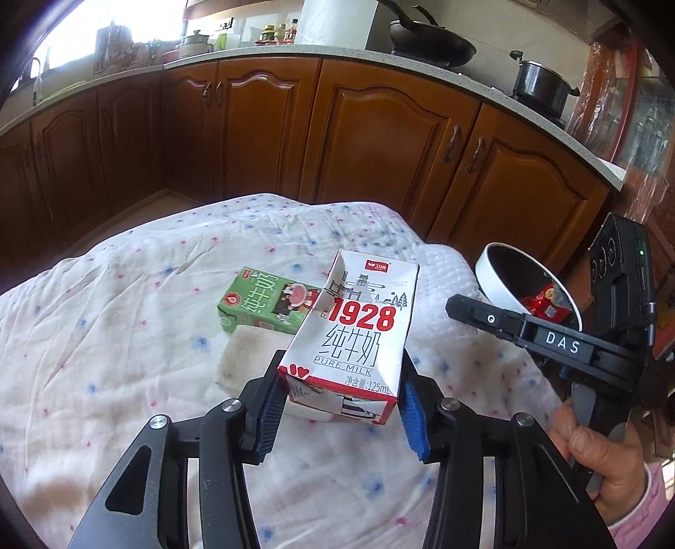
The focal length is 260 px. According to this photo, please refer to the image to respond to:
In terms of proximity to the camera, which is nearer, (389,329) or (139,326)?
(389,329)

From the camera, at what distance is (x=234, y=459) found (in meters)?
0.054

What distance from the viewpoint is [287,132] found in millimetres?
734

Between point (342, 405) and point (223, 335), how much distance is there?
5.37 inches

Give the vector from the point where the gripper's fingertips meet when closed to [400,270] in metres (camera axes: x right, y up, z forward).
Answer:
(0.033, 0.044, 0.006)

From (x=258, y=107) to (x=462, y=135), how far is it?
660 millimetres

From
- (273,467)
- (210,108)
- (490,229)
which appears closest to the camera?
(273,467)

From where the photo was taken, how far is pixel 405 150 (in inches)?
24.86

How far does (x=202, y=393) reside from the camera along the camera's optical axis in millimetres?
156

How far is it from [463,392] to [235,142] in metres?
1.040

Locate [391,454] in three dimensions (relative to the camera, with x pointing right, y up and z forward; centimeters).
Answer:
(3.6, -11.6, 15.3)

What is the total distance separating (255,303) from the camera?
0.625 ft

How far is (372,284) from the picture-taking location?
0.132m

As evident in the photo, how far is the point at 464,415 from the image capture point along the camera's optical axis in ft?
0.229

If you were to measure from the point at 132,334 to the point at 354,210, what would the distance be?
32.7 centimetres

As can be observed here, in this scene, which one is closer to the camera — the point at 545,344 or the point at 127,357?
the point at 545,344

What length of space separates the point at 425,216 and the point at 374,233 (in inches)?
18.10

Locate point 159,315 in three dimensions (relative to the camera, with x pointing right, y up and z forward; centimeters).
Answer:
(-15.9, -2.5, 18.9)

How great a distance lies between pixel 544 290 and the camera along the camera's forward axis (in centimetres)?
32.5

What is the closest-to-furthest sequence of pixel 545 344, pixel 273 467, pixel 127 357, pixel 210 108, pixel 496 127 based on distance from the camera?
pixel 545 344 → pixel 273 467 → pixel 127 357 → pixel 496 127 → pixel 210 108

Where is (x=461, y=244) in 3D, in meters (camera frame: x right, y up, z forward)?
(0.372, 0.132, 0.728)

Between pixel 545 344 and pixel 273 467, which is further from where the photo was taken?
pixel 273 467

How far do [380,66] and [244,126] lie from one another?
0.535 meters

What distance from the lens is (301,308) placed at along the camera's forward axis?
0.197 m

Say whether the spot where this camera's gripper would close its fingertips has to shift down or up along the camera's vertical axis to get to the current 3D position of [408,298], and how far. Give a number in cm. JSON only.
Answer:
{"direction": "up", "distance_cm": 3.0}

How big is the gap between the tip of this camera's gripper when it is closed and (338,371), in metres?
0.036

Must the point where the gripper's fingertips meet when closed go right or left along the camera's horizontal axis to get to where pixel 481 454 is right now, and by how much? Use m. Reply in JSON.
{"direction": "right", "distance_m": 0.038}
